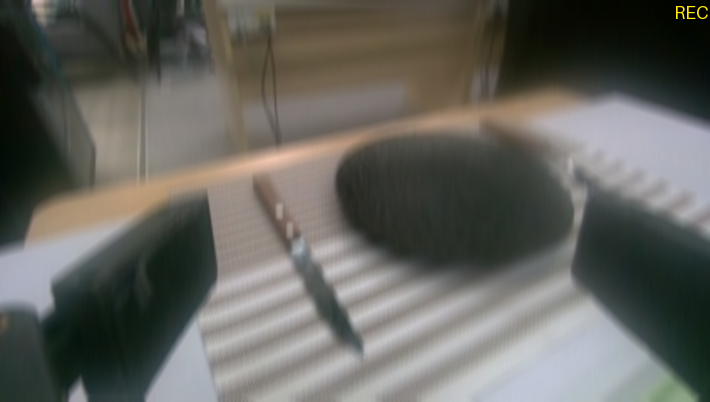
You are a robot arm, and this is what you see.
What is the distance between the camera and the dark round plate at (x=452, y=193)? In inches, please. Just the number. 13.6
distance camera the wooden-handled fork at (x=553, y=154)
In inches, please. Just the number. 16.4
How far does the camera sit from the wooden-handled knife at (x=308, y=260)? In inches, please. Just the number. 10.9
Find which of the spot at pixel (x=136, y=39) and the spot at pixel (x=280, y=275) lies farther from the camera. spot at pixel (x=136, y=39)
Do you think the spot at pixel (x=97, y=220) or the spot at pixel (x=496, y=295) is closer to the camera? spot at pixel (x=496, y=295)
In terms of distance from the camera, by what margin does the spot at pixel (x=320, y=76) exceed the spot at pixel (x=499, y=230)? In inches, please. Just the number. 50.1
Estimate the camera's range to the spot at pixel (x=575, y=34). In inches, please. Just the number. 40.1
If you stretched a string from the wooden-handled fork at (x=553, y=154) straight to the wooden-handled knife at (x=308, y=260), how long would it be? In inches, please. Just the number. 12.4
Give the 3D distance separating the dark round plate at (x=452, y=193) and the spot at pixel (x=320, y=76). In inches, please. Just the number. 53.5
